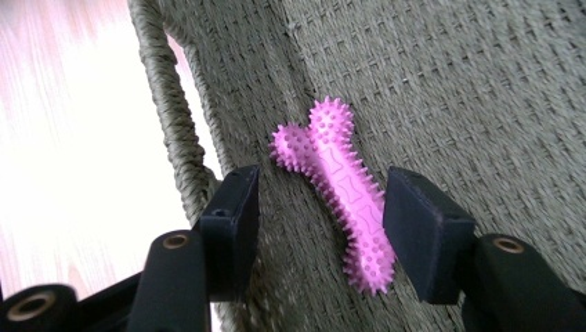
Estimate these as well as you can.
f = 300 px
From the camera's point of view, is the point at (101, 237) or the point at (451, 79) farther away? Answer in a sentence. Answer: That's the point at (101, 237).
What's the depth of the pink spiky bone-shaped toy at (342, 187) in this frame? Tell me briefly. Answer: Estimated at 17.6 centimeters.
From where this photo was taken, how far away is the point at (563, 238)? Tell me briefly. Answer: Close to 17.8 centimeters.
